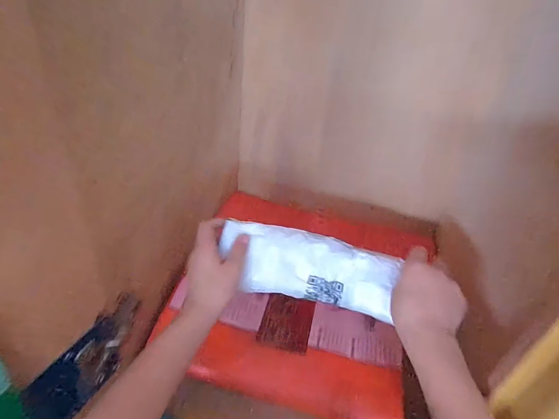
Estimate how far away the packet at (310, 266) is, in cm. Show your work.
Endpoints: (218, 247), (393, 287)
Real span ≈ 20.4 cm
Span in the image = √((393 − 218)² + (287 − 247)²) = 180 px
Focal length ≈ 340 px
Depth = focal length × real span ÷ span in the image = 340 × 20.4 ÷ 180 = 38.5 cm
